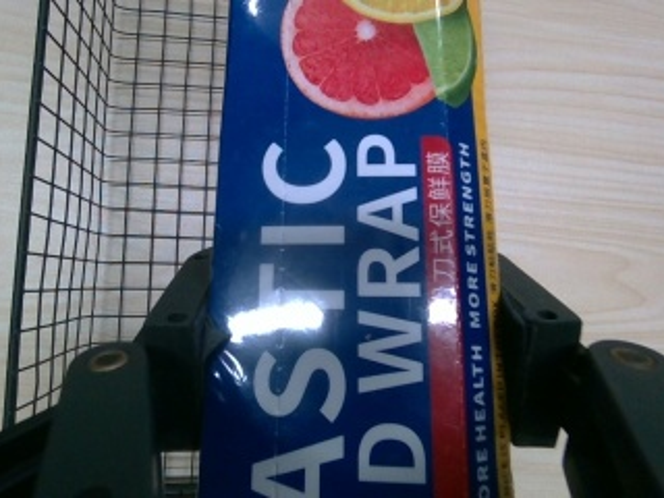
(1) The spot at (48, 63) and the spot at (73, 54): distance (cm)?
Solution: 1.3
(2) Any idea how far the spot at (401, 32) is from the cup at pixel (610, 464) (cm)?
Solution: no cup in view
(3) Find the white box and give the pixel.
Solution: no white box in this image
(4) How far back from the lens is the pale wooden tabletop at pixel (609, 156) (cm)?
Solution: 27.3
